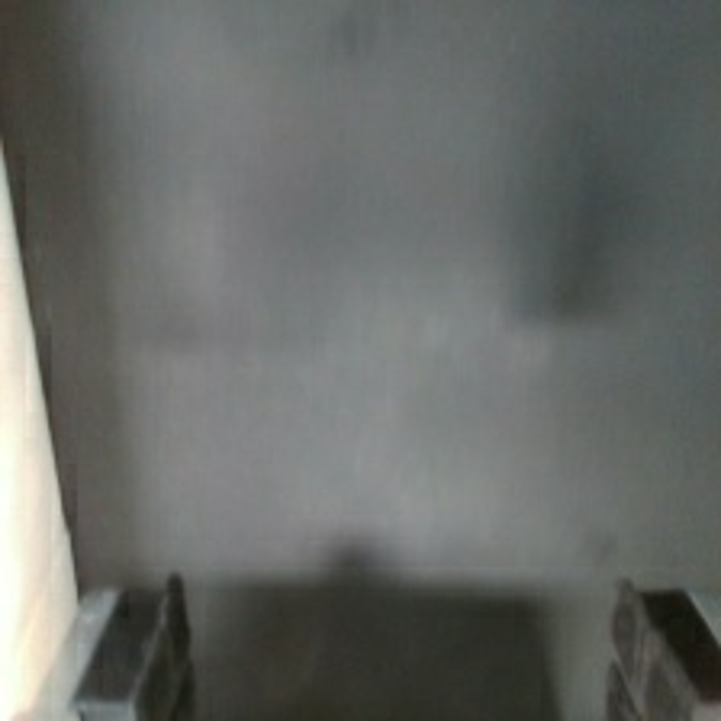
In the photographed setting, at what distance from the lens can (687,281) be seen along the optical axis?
0.318ft

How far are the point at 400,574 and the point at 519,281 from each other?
47mm

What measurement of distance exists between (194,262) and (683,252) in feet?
0.30

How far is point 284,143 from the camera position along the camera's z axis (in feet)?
0.28

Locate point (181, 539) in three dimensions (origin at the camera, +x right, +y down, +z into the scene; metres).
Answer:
(-0.040, 0.023, 0.112)

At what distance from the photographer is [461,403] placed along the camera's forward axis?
10.4 cm

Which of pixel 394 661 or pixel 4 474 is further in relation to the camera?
pixel 394 661

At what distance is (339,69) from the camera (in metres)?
0.08

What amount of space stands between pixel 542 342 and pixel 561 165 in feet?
0.07

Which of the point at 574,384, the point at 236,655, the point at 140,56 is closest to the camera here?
the point at 140,56

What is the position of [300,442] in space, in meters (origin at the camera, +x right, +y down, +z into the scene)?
(-0.013, 0.010, 0.105)

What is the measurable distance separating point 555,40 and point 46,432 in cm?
10.3

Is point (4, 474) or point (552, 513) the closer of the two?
point (4, 474)

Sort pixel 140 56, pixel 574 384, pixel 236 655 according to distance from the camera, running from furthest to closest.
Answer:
pixel 236 655 > pixel 574 384 > pixel 140 56

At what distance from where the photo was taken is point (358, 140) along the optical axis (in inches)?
3.42

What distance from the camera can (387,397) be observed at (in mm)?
103

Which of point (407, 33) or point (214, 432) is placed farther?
point (214, 432)

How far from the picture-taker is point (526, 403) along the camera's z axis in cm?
10.4

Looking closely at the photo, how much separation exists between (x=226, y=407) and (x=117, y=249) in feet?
0.08

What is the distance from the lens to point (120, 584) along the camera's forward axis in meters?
0.12

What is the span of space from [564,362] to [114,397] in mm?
89

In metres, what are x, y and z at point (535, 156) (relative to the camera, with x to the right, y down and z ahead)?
(0.030, -0.019, 0.089)

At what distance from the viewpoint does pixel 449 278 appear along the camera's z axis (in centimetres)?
9.5
